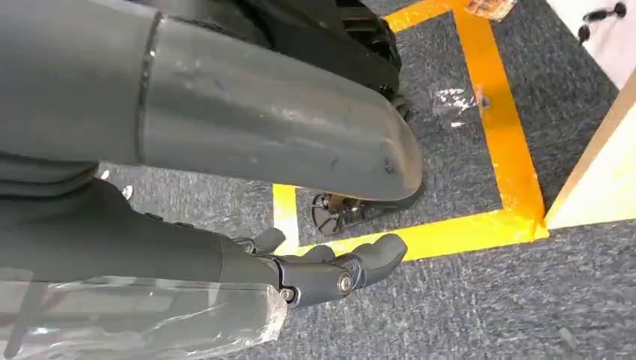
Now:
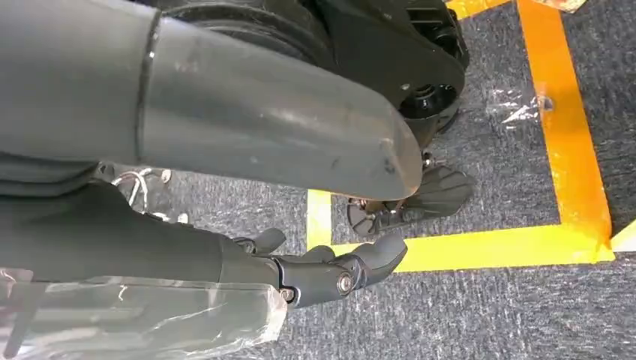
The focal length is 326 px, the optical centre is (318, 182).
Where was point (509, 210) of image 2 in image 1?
[459, 200]
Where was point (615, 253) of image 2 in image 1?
[549, 231]
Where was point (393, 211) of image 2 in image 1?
[354, 209]
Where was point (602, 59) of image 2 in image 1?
[527, 61]
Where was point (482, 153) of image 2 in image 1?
[432, 149]
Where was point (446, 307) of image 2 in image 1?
[409, 295]
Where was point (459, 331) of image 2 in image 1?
[422, 317]
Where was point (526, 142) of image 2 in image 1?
[469, 138]
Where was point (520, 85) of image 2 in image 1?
[461, 86]
